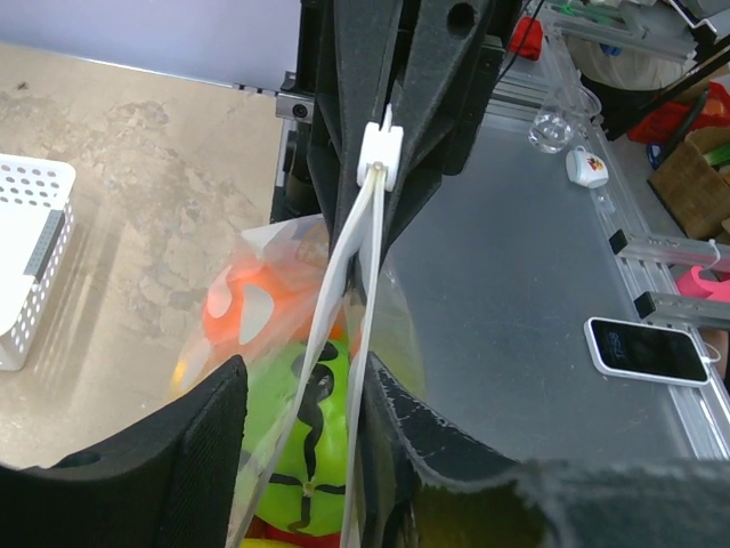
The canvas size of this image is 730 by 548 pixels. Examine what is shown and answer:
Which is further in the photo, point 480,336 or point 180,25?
point 180,25

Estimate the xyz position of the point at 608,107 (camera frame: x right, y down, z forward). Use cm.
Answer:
(75.1, -51.4, 156.8)

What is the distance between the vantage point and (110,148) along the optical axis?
2.052 feet

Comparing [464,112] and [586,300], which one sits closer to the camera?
[464,112]

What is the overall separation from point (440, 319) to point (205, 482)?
1.738 feet

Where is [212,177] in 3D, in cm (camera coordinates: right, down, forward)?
(-20.5, -12.9, 64.4)

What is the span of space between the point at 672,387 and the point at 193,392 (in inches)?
27.35

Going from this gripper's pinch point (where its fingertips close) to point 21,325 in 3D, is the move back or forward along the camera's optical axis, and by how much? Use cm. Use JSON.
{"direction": "forward", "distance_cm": 26.8}

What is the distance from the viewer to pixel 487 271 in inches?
26.43

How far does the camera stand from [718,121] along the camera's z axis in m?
2.590

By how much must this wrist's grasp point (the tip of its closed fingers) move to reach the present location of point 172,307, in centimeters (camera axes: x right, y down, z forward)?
(-19.1, 1.1, 37.1)

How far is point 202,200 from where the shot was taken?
2.019 ft

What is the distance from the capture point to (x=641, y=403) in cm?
61.1

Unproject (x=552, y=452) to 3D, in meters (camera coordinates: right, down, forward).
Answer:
(0.201, 0.193, 0.539)

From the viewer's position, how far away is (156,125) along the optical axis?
674mm

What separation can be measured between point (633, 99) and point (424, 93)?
66.74 inches

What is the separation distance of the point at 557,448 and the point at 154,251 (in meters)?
0.501

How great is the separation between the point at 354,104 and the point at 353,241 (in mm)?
39

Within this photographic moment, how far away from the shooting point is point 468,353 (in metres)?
0.583

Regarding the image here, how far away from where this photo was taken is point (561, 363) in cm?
61.3

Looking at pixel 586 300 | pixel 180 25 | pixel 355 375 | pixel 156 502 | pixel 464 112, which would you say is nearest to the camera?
pixel 156 502

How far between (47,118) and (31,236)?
213 mm

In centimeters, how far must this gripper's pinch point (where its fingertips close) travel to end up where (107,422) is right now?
37.6

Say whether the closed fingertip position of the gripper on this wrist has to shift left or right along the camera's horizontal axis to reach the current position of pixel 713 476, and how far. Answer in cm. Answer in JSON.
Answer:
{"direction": "right", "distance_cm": 4.2}

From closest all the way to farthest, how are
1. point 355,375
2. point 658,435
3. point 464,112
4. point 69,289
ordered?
1. point 355,375
2. point 464,112
3. point 69,289
4. point 658,435

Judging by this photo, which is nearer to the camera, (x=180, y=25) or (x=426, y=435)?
(x=426, y=435)

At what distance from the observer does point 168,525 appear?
0.217 feet
